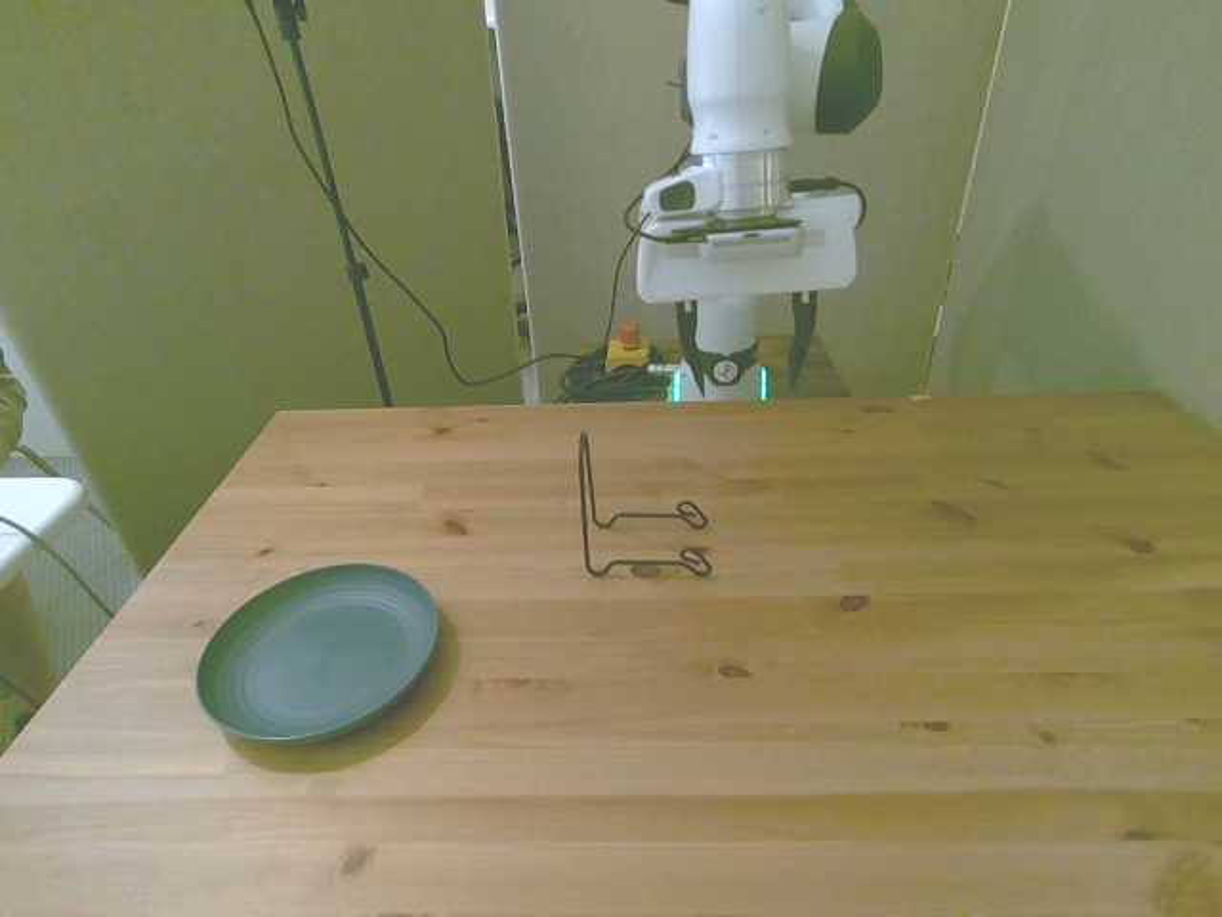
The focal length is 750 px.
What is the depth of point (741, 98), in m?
0.600
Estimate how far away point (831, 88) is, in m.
0.662
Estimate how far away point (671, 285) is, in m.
0.693
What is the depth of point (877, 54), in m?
0.658
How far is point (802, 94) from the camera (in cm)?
66.8
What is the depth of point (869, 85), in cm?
66.3
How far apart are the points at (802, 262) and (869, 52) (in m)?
0.185
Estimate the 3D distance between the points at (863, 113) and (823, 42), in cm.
7.1
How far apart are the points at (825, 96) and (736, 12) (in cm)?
13.0
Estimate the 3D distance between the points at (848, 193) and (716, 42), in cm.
17.3
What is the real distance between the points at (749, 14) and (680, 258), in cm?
19.6
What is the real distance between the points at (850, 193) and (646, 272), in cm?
19.2
